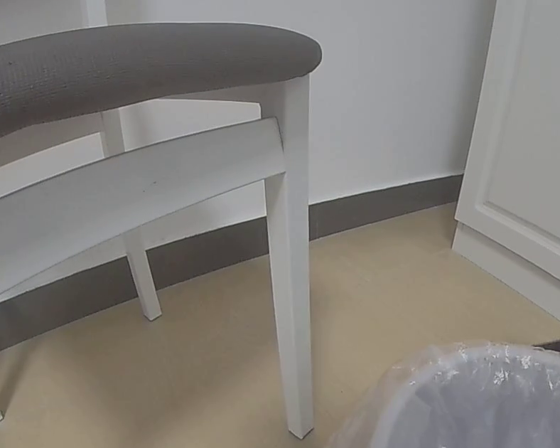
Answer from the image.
(1) Camera distance of the spot at [322, 284]?
Solution: 29.1 in
(2) Work out how far the spot at [192, 347] is from the camera's viewpoint.
Solution: 23.6 in
(3) Give the depth of the spot at [411, 139] relative to the camera.
Solution: 36.7 in
(4) Say which is nearer to the lens: the spot at [176, 166] or the spot at [60, 70].
Solution: the spot at [60, 70]
(5) Could you tell me how far apart the spot at [322, 284] and the spot at [176, 166] really are?
Solution: 22.3 in
